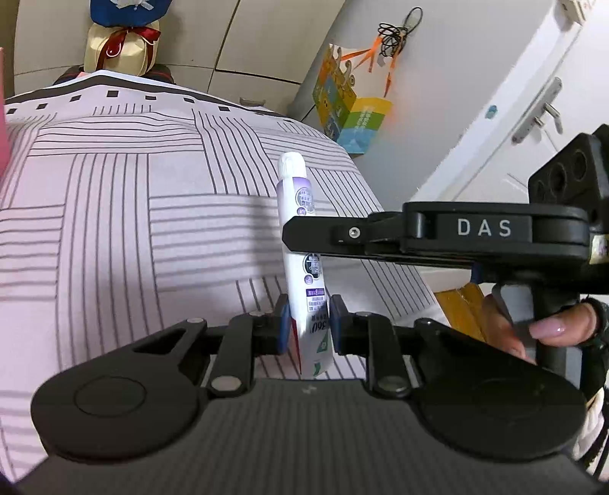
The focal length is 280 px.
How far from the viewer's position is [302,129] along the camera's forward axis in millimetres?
398

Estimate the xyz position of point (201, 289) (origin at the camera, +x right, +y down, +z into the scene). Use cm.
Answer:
(-7.0, 3.6, 17.6)

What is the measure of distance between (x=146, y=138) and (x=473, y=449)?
0.311 meters

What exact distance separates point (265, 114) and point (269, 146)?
108 millimetres

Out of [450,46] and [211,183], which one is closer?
[211,183]

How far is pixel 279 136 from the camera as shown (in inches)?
13.77

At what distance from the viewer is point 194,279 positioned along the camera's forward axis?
0.584 feet

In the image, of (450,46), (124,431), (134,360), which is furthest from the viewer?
(450,46)

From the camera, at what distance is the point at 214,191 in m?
0.233

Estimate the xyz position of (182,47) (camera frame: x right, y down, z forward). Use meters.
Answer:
(-0.373, -0.559, 0.652)

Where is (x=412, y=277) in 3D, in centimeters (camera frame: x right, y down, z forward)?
(11.1, 4.6, 28.6)

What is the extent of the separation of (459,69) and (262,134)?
1.542 ft

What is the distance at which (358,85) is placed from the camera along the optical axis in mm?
565

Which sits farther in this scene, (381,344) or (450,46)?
(450,46)

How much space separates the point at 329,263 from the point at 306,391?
0.617 ft

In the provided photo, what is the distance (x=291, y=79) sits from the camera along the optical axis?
926mm

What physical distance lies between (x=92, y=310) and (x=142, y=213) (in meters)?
0.085

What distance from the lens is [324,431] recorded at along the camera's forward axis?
0.046 m

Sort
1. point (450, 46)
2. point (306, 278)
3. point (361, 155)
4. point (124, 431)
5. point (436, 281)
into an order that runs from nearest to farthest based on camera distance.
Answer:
point (124, 431)
point (306, 278)
point (450, 46)
point (361, 155)
point (436, 281)

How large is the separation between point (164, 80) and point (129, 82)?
14.06 inches

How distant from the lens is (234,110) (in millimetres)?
359

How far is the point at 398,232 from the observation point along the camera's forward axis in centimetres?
10.5

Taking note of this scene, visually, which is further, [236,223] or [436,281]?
[436,281]
